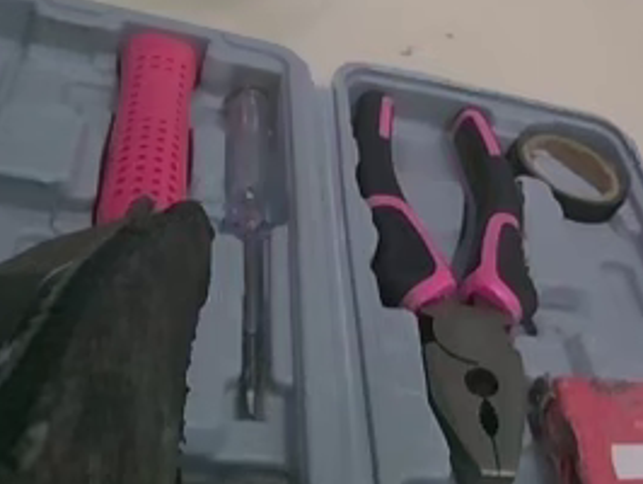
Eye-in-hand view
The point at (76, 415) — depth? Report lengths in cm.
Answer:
I'd estimate 7.0 centimeters.
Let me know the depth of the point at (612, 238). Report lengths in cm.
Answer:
It's roughly 32.0 centimeters from the lens.
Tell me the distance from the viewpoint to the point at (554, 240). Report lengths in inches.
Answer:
Its depth is about 12.1 inches.
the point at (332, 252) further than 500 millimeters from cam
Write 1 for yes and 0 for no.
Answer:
0
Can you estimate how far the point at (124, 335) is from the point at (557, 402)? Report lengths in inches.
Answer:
They're about 7.3 inches apart.
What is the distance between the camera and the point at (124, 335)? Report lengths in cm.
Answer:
Estimated at 8.0 centimeters.
